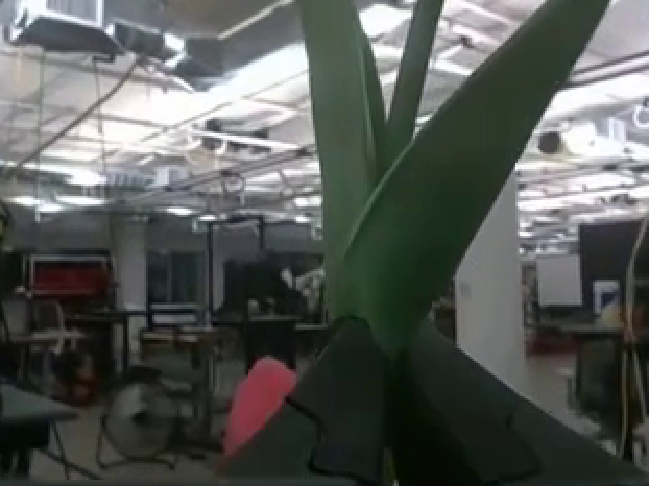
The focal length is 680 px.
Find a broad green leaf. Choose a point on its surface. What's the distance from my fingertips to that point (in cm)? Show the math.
Where the fingertips would meet: pixel (382, 339), depth: about 10.9 cm
Broad green leaf: pixel (345, 109), depth: about 11.1 cm
Ahead = object depth - fingertip depth = 11.1 - 10.9 = 0.2 cm
Right of the fingertips: about -0.6 cm
Down from the fingertips: about -3.7 cm
Straight-line distance = sqrt(ahead^2 + right^2 + down^2) = sqrt(0.2^2 + (-0.6)^2 + (-3.7)^2) = 3.8 cm
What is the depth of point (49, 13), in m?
3.529
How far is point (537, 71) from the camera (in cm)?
9.9
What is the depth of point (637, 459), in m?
3.487
